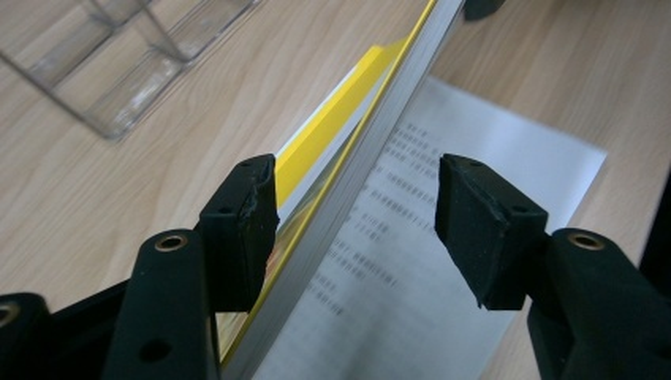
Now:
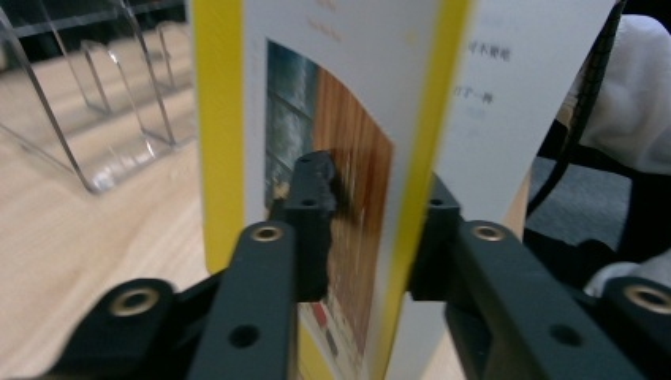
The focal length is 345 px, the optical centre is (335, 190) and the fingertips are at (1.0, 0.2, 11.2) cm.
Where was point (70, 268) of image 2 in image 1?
[107, 233]
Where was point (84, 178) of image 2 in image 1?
[96, 128]
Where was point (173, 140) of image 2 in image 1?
[181, 55]
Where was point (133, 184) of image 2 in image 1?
[152, 119]
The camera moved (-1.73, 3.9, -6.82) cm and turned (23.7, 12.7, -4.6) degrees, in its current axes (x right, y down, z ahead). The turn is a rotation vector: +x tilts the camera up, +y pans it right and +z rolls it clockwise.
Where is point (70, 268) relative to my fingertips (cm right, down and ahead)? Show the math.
In image 1: (107, 233)
Lens distortion: small
Without the rotation = (107, 233) rotated by (-23.7, -12.7, 4.6) degrees = (-90, 395)
Parallax in x = -90 − 70 = -160 px
Pixels from centre = -90 − 335 = -425 px
Depth = (focal length × move right − pixels from centre × move ahead) ÷ parallax = (345 × (-1.73) − (-425) × (-6.82)) ÷ (-160) = (-596.85 − 2898.5) ÷ (-160) = -3495.35 ÷ (-160) = 21.8 cm
Right of the camera ≈ -17.0 cm
Down from the camera ≈ 5.0 cm
From the fingertips = (right, down, depth) − fingertips = (-17.0, 5.0, 21.8) − (1.0, 0.2, 11.2) = (-18.0, 4.8, 10.6) cm
Is that point where the fingertips would close? no
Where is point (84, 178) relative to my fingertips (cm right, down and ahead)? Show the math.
In image 1: (96, 128)
Lens distortion: small
Without the rotation = (96, 128) rotated by (-23.7, -12.7, 4.6) degrees = (-39, 249)
Parallax in x = -39 − 84 = -123 px
Pixels from centre = -39 − 335 = -374 px
Depth = (focal length × move right − pixels from centre × move ahead) ÷ parallax = (345 × (-1.73) − (-374) × (-6.82)) ÷ (-123) = (-596.85 − 2550.68) ÷ (-123) = -3147.53 ÷ (-123) = 25.6 cm
Right of the camera ≈ -18.9 cm
Down from the camera ≈ -0.9 cm
From the fingertips = (right, down, depth) − fingertips = (-18.9, -0.9, 25.6) − (1.0, 0.2, 11.2) = (-19.9, -1.1, 14.4) cm
Is that point where the fingertips would close? no
